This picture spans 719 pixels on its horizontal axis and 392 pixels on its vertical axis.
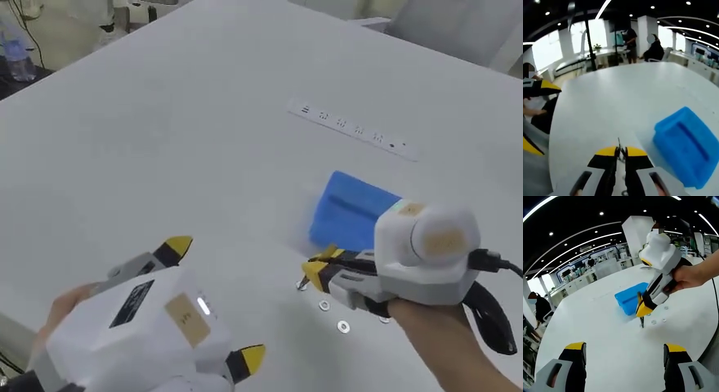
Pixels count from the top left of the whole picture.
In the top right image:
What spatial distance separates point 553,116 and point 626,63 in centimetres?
233.9

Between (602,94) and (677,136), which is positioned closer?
(677,136)

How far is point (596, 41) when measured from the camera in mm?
3078

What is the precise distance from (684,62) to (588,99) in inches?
150.71

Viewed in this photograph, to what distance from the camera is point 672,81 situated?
0.419 metres

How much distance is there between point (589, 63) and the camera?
6.105ft

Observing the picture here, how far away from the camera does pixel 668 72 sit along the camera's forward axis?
539 millimetres

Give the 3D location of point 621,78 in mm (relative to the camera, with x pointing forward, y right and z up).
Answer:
(464, 1, 108)

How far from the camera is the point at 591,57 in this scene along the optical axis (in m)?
0.685

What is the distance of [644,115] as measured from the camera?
0.244 metres

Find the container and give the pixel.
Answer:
[688,145]

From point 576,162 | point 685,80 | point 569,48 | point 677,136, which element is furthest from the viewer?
point 569,48

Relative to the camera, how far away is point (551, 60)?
2.611 meters

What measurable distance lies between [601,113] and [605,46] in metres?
3.942

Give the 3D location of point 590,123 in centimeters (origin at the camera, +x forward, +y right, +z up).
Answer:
(22.8, -8.5, -7.3)

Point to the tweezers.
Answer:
(619,146)

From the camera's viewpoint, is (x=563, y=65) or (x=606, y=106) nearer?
(x=606, y=106)

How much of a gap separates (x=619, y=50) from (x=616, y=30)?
23.61 inches

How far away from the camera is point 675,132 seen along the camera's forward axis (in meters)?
0.180
